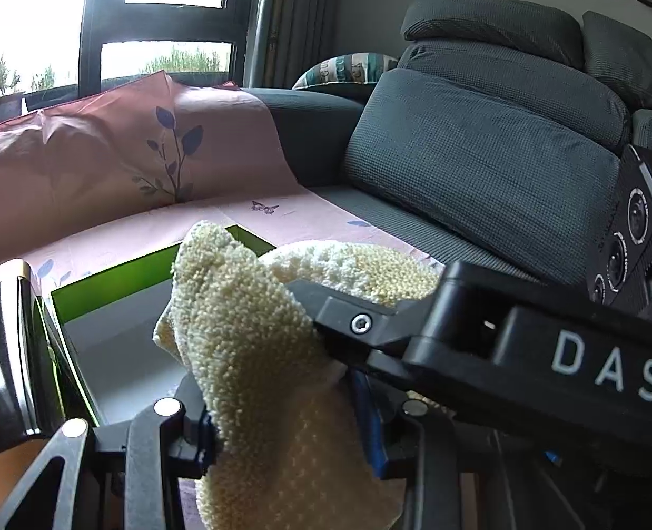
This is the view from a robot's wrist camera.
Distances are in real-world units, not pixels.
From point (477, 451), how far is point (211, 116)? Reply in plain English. Straight-line distance, point (477, 451) to point (211, 116): 636 mm.
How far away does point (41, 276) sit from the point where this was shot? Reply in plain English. Along the camera's viewing axis, point (41, 276) is 294 mm out.
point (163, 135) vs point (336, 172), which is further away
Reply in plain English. Looking at point (163, 135) and point (336, 172), the one further back is point (336, 172).
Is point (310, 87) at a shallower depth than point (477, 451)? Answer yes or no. No.
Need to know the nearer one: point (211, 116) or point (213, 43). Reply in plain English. In the depth comparison of point (211, 116) and point (213, 43), the closer one is point (211, 116).
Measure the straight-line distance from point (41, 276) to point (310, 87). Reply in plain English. The Euclidean distance from point (41, 276) to point (310, 87) measures 896 mm.
